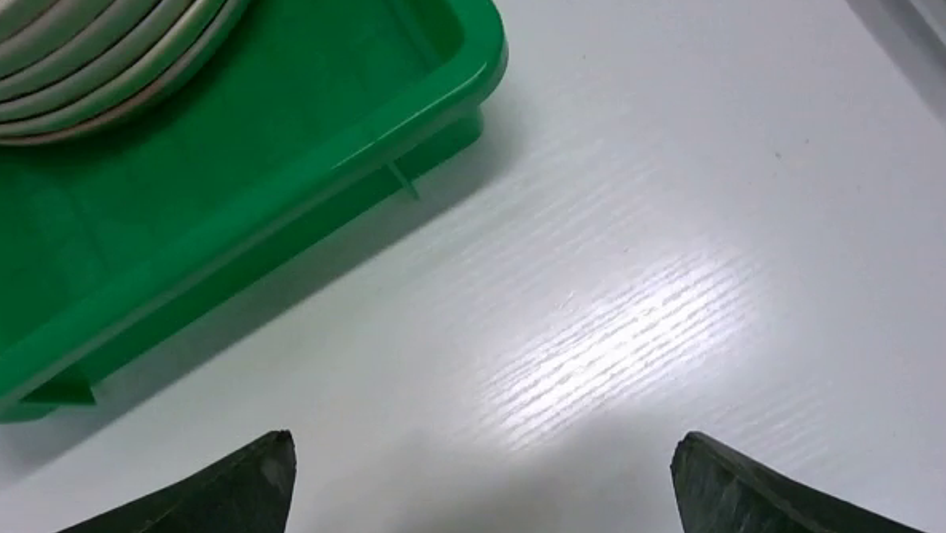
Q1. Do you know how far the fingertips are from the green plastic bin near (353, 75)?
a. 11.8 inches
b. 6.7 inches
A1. b. 6.7 inches

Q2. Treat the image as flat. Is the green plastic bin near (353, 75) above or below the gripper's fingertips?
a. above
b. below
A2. a. above

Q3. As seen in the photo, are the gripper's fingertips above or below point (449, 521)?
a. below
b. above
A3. b. above

